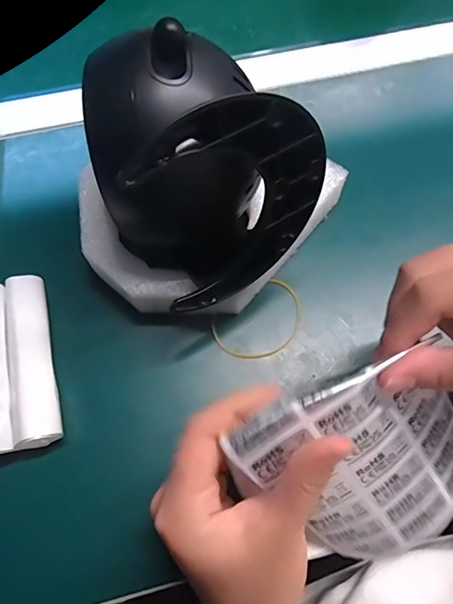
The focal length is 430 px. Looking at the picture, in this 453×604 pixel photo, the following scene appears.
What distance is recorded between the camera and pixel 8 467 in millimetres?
258

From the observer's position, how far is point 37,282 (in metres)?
0.286

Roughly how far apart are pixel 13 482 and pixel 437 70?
474mm

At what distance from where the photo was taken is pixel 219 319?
297mm

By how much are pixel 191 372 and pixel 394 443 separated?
0.139m

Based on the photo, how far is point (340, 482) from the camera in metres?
0.201

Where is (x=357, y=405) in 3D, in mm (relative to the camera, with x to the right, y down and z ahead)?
(57, 45, 185)

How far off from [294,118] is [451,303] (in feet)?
0.340

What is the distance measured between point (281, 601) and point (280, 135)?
212 mm

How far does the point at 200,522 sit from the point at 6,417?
14.0cm

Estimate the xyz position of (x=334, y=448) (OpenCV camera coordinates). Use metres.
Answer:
(0.042, 0.057, 0.165)

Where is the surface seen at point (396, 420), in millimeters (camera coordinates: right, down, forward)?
(79, 55, 198)

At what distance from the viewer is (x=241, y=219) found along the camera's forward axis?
24.3cm

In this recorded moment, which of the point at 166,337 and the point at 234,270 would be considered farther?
the point at 166,337

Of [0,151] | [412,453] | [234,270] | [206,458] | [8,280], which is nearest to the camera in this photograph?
[206,458]

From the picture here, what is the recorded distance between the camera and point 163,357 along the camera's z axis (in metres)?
0.294

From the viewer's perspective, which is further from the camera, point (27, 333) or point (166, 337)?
point (166, 337)

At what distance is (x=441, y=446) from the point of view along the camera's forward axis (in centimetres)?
22.3

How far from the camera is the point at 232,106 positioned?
0.172m

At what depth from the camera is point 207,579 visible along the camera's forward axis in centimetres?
18.2

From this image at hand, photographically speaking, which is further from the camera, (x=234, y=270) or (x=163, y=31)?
(x=234, y=270)

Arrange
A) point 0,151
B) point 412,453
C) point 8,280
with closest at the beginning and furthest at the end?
1. point 412,453
2. point 8,280
3. point 0,151

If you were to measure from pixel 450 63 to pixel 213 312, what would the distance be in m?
0.323
